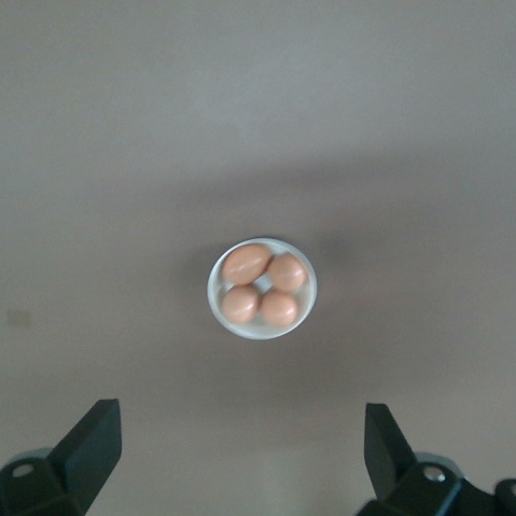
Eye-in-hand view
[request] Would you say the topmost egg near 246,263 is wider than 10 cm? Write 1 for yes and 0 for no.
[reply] 0
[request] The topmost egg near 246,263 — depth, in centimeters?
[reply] Roughly 46.5 cm from the viewpoint.
